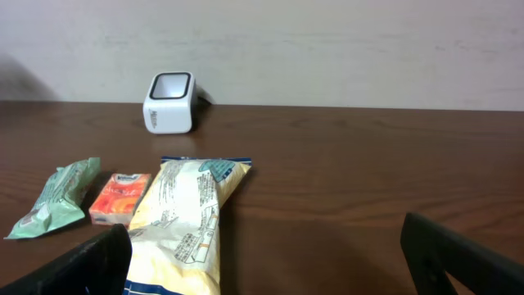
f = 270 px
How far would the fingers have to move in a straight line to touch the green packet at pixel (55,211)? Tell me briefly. Estimated at 31.0 cm.
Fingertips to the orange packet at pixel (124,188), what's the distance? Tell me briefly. Close to 29.0 cm.
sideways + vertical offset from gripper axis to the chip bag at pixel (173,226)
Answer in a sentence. The alignment correction needed for the chip bag at pixel (173,226) in gripper coordinates is 8.5 cm to the left and 11.0 cm down.
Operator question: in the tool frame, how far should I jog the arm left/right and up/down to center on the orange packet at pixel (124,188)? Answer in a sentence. Go 17.0 cm to the left and 11.4 cm down.
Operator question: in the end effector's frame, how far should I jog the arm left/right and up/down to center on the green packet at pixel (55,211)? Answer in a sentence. To center the green packet at pixel (55,211) on the tool axis, the gripper moves 23.2 cm to the left and 12.0 cm down.
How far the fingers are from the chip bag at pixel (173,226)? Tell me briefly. 19.2 cm in a straight line.
